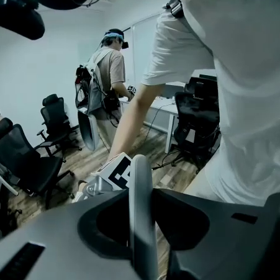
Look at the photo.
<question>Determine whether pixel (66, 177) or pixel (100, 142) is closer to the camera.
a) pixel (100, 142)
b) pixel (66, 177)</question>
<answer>b</answer>
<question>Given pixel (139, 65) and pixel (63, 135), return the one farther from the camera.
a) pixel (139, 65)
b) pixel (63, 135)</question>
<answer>a</answer>
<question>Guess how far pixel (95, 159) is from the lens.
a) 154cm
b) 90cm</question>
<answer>a</answer>
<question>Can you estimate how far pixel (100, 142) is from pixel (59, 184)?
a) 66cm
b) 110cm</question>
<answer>b</answer>
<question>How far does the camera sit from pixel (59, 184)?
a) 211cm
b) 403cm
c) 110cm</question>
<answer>c</answer>
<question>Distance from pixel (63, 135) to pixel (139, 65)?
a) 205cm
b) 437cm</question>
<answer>a</answer>
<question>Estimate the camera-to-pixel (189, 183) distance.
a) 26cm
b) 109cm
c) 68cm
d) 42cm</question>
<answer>b</answer>
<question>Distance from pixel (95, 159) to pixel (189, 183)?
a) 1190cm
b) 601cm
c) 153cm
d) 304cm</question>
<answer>c</answer>
